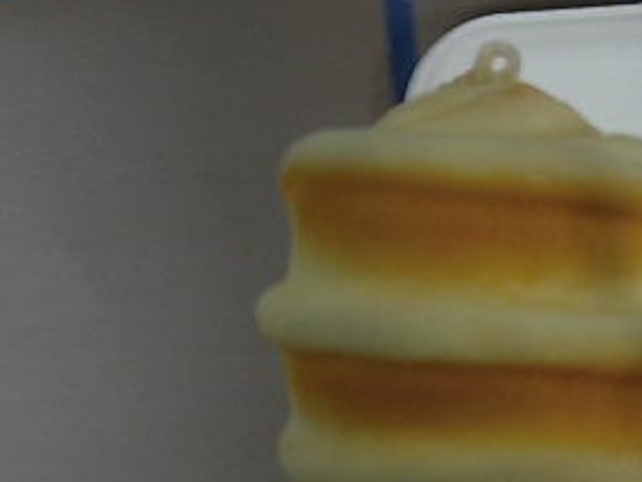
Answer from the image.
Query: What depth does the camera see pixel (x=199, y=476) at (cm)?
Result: 42.4
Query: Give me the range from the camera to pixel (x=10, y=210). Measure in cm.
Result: 39.6
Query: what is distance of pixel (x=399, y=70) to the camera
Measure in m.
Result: 0.376
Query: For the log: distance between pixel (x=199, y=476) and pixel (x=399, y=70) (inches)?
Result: 7.1
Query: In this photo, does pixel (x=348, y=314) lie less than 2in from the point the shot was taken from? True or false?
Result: False.
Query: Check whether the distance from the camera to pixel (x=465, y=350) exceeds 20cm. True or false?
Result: False.
